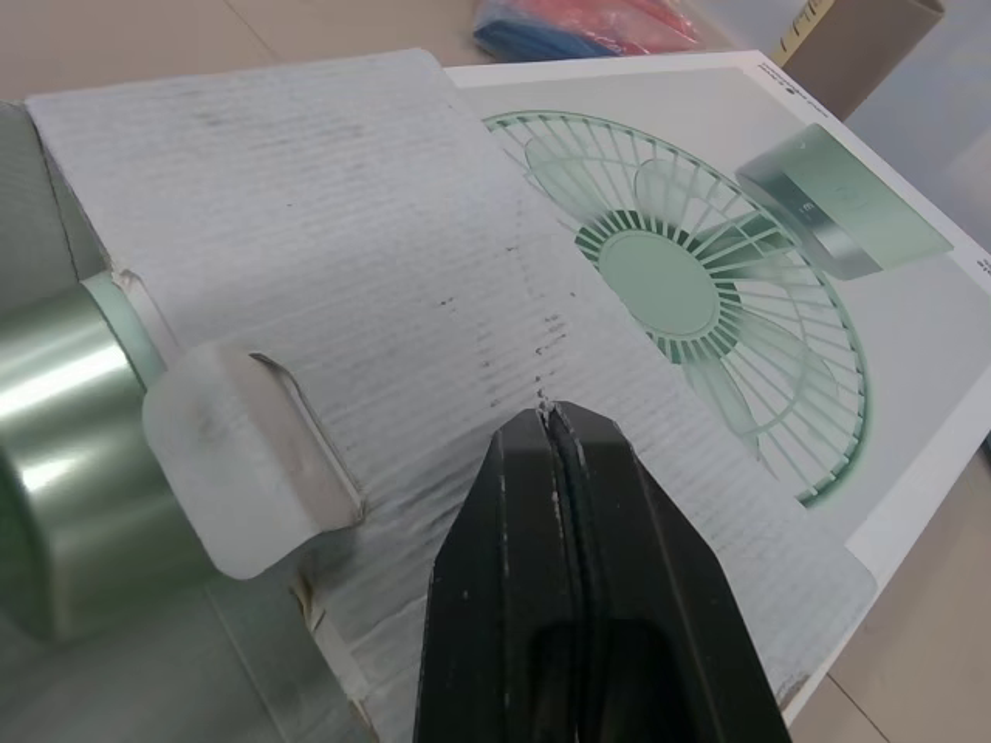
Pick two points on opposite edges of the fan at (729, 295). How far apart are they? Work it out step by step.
Actual span ≈ 10.6 cm
Edges: (579, 115), (857, 449)
Span in pixels = √((857 − 579)² + (449 − 115)²) = 435 px
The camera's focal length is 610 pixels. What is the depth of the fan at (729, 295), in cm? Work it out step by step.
Distance = focal length × actual span / span in pixels = 610 × 10.6 / 435 = 14.9 cm
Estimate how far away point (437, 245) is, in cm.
11.7
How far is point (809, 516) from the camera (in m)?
0.114
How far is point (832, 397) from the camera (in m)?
0.135
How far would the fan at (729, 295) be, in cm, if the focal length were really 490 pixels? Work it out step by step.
Distance = focal length × actual span / span in pixels = 490 × 10.6 / 435 = 11.9 cm
